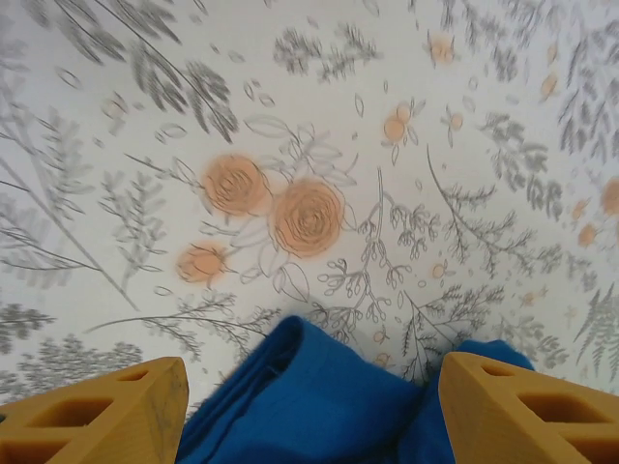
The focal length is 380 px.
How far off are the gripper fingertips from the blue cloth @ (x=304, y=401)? 12.0 cm
